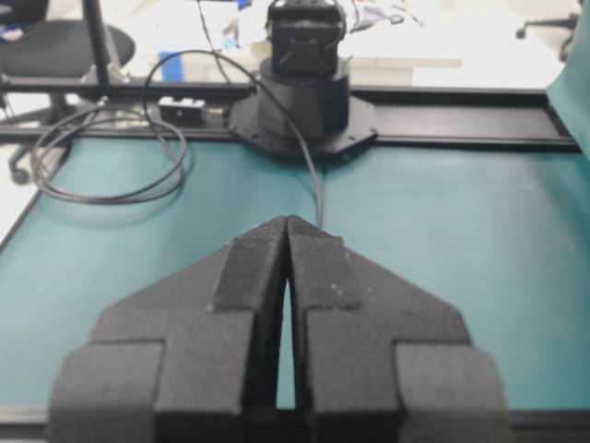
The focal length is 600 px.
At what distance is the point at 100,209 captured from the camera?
528 millimetres

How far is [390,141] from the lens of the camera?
2.012 ft

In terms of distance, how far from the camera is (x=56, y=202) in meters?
0.53

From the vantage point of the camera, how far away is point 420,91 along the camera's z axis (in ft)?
2.24

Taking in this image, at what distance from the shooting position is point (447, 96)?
68.3 cm

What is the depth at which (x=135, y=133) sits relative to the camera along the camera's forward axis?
2.079 ft

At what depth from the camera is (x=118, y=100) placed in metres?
0.72

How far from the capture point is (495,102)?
683mm

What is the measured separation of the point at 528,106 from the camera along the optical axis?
682 mm
